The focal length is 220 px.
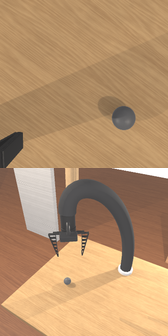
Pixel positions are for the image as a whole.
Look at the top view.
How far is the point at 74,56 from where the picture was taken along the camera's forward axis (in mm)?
399

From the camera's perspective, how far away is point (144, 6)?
0.370 metres

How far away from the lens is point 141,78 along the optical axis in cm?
38.6

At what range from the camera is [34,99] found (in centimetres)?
42.0

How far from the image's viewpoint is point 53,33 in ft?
1.309

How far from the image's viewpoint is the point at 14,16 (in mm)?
405

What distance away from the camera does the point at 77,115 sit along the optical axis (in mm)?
412

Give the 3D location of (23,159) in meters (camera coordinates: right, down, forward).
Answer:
(-0.115, 0.144, 0.438)

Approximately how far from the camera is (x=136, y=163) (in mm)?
408

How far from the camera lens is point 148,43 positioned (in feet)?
1.236
